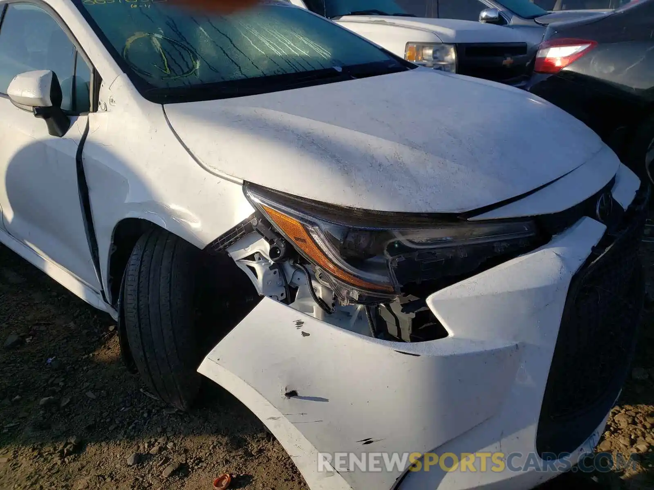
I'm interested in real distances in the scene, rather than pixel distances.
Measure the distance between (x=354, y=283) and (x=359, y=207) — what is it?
0.21 meters

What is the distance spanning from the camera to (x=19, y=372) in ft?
8.27

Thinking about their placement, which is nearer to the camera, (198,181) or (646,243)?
(198,181)

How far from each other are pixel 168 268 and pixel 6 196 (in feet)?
5.00

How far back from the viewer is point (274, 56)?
7.93 ft

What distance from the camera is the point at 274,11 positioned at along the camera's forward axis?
2887 mm

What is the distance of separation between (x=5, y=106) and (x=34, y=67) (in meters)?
0.26

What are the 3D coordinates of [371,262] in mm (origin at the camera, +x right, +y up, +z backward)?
(124, -49, -1506)

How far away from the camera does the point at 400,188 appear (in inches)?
60.7

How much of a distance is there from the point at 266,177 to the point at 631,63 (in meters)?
3.04

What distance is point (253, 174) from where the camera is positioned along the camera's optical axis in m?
1.60

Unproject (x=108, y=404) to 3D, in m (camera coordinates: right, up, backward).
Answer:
(-0.93, -0.68, -2.29)

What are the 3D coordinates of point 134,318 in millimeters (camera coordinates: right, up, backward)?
(-708, -270, -1976)

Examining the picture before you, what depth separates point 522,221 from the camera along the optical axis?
5.21ft

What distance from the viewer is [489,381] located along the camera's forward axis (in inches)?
52.4

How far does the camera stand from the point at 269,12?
2.84m

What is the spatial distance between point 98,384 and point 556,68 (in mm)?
3448

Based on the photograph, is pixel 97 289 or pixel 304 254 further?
pixel 97 289

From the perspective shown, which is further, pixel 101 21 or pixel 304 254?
pixel 101 21

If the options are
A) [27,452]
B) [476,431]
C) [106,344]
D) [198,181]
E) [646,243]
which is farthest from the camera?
[646,243]

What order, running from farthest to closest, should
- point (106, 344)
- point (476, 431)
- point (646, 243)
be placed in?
point (646, 243), point (106, 344), point (476, 431)

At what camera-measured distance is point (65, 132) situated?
2.23m

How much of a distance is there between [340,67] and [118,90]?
100 cm
